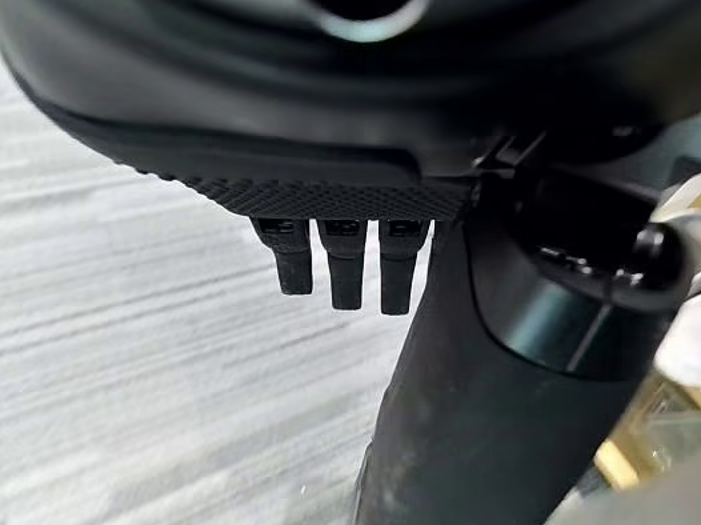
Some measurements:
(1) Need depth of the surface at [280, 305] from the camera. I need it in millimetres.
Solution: Approximately 695 mm.
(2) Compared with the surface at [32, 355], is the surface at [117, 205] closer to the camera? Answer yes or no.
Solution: No.
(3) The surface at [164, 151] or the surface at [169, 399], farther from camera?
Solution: The surface at [169, 399].
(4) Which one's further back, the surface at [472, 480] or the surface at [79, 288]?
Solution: The surface at [79, 288].
